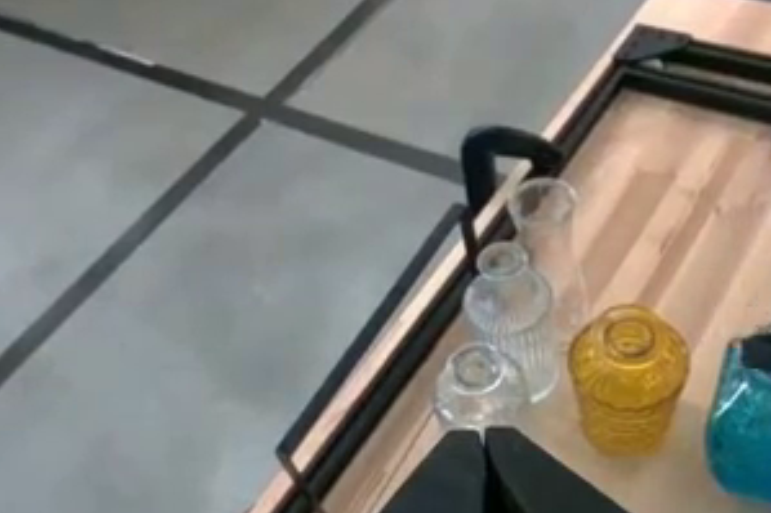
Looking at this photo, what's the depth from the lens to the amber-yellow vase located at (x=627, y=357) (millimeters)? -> That's 488 mm.
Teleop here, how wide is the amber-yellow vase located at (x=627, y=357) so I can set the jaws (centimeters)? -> I'd put it at 6.5 cm.
